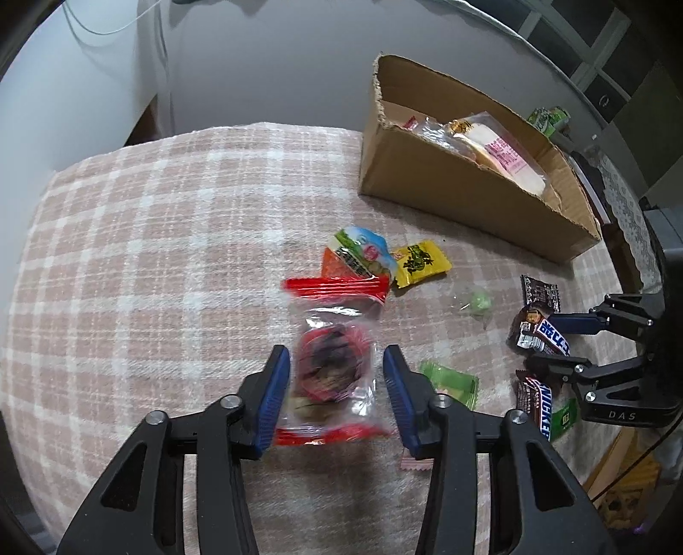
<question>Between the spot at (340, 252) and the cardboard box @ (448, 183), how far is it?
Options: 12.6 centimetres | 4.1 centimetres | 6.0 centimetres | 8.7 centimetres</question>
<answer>8.7 centimetres</answer>
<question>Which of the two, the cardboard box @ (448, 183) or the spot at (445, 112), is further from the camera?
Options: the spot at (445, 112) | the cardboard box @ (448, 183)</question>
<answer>the spot at (445, 112)</answer>
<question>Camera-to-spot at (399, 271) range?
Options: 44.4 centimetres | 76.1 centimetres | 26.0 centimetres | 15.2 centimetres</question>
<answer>15.2 centimetres</answer>
